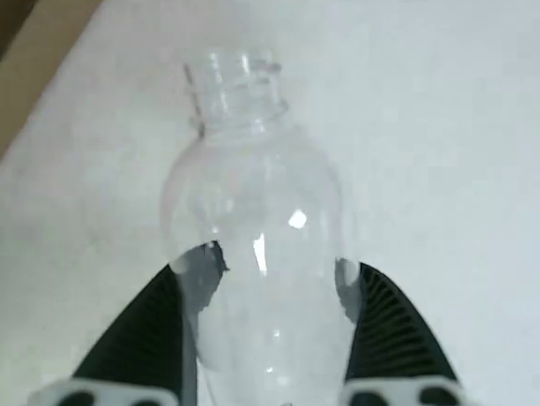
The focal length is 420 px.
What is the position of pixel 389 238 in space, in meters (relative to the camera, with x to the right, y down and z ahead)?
(0.058, 0.017, 0.201)

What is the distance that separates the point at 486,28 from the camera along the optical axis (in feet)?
0.622

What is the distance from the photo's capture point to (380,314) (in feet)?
0.332

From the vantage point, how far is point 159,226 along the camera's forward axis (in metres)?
0.183

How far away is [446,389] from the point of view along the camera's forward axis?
0.075 m

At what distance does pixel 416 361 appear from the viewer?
85mm

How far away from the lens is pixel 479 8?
18.8cm

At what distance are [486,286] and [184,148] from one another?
0.168m

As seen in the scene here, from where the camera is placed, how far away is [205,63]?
17.2 cm

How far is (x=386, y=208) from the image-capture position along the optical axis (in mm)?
198

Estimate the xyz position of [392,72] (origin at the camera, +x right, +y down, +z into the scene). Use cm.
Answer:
(5.4, -5.8, 18.6)

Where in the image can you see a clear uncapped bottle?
(256, 212)

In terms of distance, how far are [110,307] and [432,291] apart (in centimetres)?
15.5

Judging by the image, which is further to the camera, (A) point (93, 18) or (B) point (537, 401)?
(B) point (537, 401)

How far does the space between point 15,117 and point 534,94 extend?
0.739 ft

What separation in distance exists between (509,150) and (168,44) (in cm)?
16.6

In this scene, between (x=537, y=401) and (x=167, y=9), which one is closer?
(x=167, y=9)
